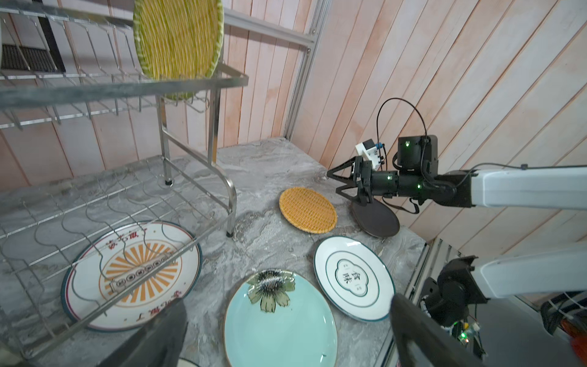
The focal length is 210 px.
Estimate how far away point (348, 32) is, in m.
0.725
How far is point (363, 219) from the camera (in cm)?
64.8
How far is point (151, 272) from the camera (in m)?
0.346
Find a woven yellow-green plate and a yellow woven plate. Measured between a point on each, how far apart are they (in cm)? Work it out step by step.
Woven yellow-green plate: at (178, 27), depth ≈ 30.5 cm
Yellow woven plate: at (308, 210), depth ≈ 60.6 cm
Gap across the image ≈ 36.3 cm
Depth gap = 60.6 − 30.5 = 30.1 cm
Total distance = √(gap across the image² + depth gap²) = √(36.3² + 30.1²) = 47.2 cm
